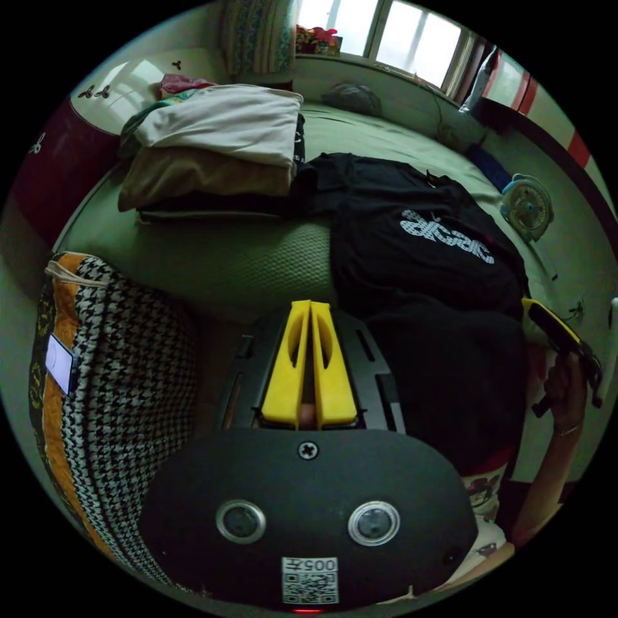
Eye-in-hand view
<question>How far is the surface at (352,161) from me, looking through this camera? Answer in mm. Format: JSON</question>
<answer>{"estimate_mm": 418}</answer>
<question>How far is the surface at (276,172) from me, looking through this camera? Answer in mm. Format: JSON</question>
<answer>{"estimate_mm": 255}</answer>
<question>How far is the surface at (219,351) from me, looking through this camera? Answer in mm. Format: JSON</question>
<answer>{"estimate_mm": 738}</answer>
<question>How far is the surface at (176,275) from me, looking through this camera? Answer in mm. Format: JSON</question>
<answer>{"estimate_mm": 312}</answer>
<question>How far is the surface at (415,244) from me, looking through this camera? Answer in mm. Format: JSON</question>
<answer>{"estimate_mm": 344}</answer>
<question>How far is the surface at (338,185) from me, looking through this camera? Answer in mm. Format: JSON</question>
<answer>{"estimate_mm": 371}</answer>
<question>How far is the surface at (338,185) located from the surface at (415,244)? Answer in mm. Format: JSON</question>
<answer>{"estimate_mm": 227}</answer>
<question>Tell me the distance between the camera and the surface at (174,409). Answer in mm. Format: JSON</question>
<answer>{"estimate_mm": 506}</answer>
